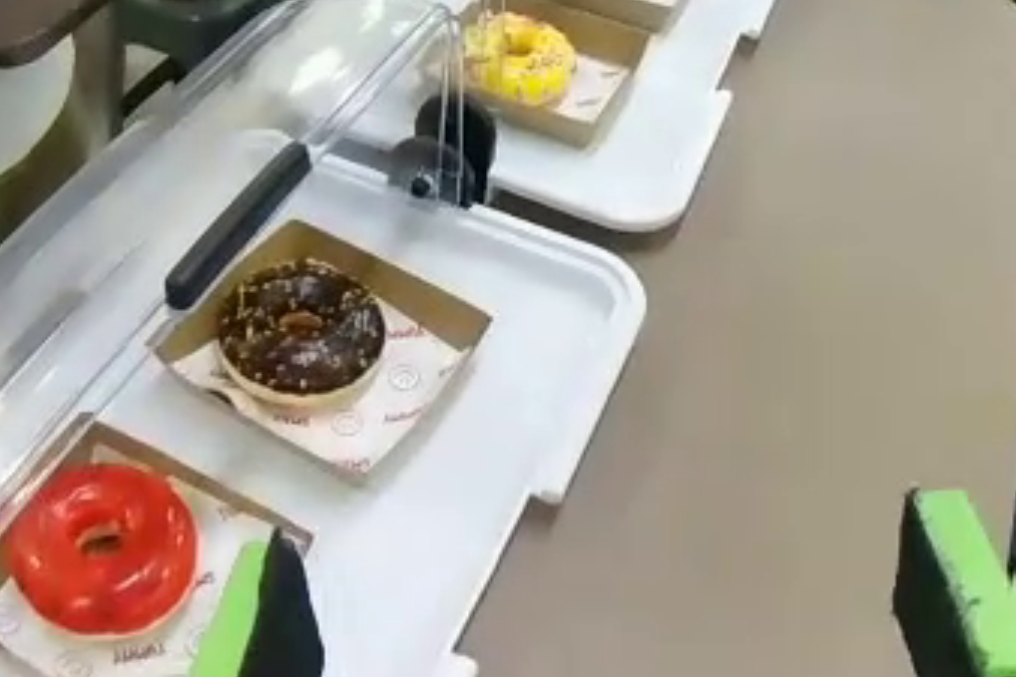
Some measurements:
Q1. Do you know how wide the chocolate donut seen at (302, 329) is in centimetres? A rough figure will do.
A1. 9 cm

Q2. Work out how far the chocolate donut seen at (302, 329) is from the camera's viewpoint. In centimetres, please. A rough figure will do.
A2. 58 cm

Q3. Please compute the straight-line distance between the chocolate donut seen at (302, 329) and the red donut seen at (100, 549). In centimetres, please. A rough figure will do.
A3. 17 cm

